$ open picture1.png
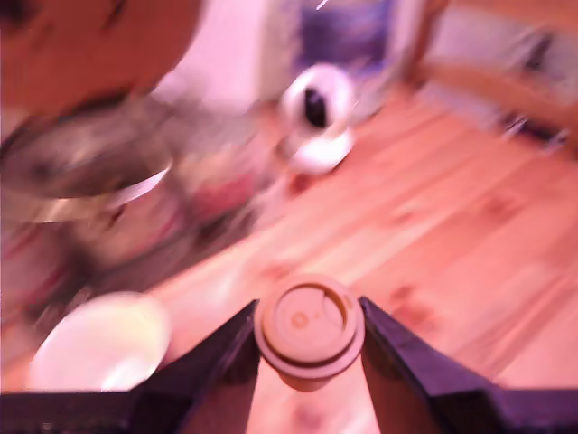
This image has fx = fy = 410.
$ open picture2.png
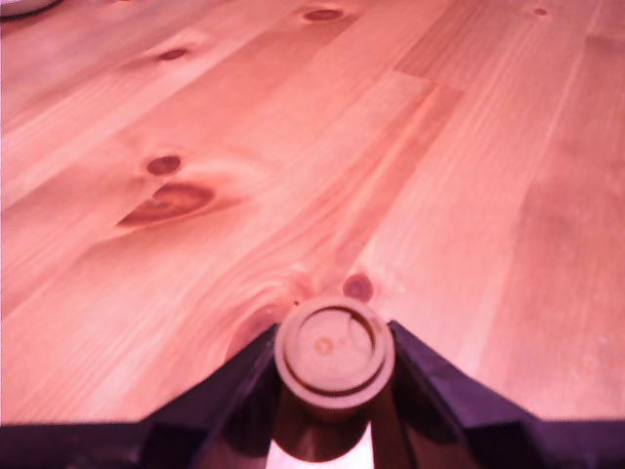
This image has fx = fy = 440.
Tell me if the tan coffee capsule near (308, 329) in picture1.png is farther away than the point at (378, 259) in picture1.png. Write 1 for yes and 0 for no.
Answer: 0
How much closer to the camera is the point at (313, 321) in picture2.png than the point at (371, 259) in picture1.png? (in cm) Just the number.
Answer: 31.1
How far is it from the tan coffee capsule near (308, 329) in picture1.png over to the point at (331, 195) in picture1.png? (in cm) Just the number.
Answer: 40.2
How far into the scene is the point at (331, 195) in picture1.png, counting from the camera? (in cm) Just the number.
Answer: 50.2
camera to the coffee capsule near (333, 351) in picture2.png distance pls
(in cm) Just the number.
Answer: 10.6
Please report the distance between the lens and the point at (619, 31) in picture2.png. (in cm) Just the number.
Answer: 29.6
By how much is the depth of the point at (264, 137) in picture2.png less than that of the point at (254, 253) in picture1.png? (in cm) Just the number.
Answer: 21.7
